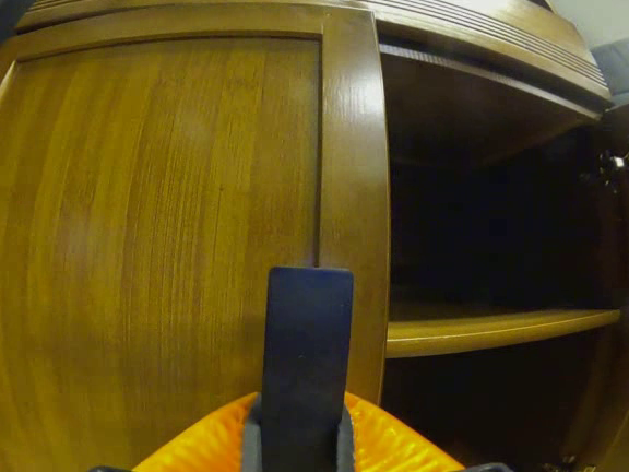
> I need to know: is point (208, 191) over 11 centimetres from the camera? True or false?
True.
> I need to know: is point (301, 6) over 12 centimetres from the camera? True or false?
True.
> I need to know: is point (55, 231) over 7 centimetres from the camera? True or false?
True.
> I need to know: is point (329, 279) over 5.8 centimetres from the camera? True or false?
True.
